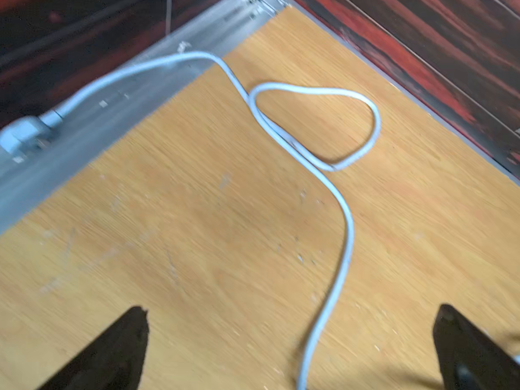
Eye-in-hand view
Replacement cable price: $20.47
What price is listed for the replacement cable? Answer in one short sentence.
The replacement cable is listed at $20.47.
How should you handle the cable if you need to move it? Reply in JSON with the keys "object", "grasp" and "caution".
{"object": "cable", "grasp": "pinch it gently between your fingers", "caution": "avoid yanking it or bending it sharply"}
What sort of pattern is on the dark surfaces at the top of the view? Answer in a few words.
Red and black wood grain.
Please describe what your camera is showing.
A pale cable with a loop in it runs across a scuffed, wood-coloured surface towards a grey metallic strip, with dark reddish wood-patterned areas beyond and two dark gripper fingers at the lower edge.
Does the end effector have to travel left to line up with the white plug seen at <26, 135>?
Yes
